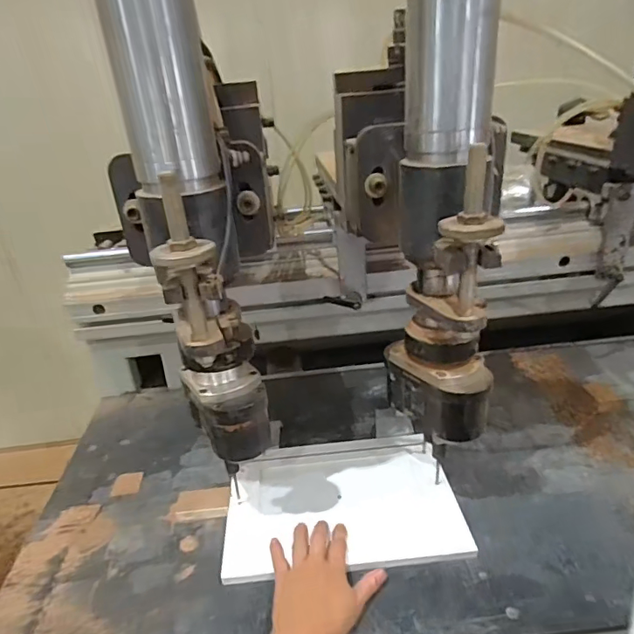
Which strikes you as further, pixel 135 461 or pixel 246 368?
pixel 135 461

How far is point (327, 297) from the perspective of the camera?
0.823 m

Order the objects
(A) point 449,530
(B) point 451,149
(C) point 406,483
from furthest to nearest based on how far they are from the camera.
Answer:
(C) point 406,483
(A) point 449,530
(B) point 451,149

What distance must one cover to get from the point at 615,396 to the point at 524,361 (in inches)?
6.14

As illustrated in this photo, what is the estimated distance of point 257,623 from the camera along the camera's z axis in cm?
48.2

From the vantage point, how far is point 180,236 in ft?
1.454

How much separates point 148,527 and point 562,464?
55.9 cm

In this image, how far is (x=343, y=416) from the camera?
2.606 feet

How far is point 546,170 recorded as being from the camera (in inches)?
39.88

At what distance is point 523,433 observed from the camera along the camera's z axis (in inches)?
28.82

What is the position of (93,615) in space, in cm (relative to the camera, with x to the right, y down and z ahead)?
(-24.3, 32.3, 50.8)

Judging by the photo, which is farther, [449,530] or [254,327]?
[254,327]

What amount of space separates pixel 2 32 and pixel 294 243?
2.041 metres

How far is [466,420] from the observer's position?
559 millimetres

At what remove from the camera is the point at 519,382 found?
0.851 metres

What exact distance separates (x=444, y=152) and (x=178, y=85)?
0.248 m

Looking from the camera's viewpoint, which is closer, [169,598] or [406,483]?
[169,598]

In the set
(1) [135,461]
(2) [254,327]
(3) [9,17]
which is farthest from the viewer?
(3) [9,17]

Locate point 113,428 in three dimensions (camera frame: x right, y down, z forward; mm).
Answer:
(-345, 191, 828)

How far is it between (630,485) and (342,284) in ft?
1.640

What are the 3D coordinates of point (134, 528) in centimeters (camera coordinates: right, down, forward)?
(-23.2, 27.0, 60.7)

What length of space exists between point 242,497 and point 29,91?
7.657ft

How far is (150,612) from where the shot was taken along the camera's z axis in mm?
504
